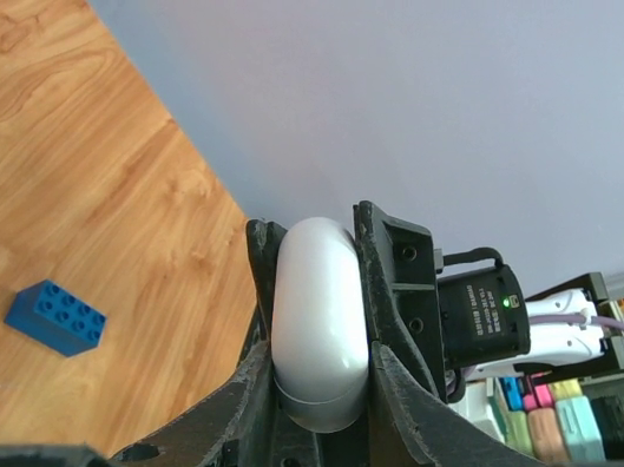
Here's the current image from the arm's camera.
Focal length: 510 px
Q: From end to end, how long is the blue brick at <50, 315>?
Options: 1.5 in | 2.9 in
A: 2.9 in
